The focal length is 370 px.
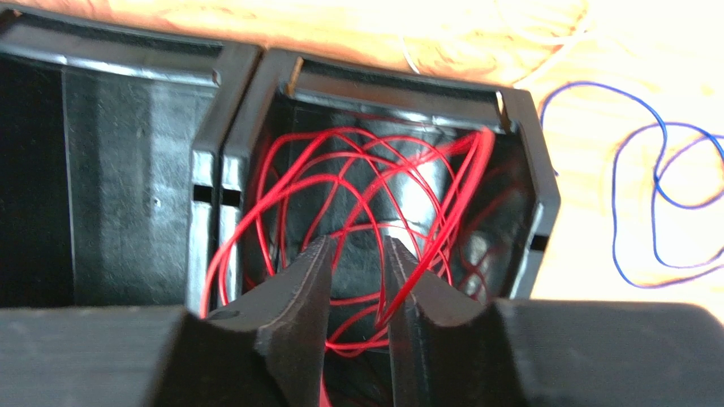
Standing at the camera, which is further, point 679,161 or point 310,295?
point 679,161

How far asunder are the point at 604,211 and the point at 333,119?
0.167 m

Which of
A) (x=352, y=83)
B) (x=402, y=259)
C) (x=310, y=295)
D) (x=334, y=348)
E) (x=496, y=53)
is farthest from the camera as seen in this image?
(x=334, y=348)

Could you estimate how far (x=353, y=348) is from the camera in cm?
23.1

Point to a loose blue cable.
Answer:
(663, 195)

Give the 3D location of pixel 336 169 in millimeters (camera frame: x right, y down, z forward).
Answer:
(-11, -18, 202)

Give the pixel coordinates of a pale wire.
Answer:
[410, 64]

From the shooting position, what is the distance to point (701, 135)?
199mm

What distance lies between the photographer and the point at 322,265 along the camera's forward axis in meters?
0.113

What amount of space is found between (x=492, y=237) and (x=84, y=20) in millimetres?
198

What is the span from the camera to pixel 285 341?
61 mm

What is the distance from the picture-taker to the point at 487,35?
0.184 m

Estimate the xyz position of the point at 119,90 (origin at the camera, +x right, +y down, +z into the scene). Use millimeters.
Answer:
(-124, -58, 188)

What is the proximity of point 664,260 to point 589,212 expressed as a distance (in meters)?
0.062

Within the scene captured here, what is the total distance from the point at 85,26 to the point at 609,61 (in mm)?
248

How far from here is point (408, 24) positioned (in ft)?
0.597

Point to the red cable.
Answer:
[478,152]

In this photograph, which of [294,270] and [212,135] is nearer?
[294,270]

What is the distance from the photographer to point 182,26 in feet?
0.597

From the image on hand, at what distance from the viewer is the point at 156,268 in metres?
0.218
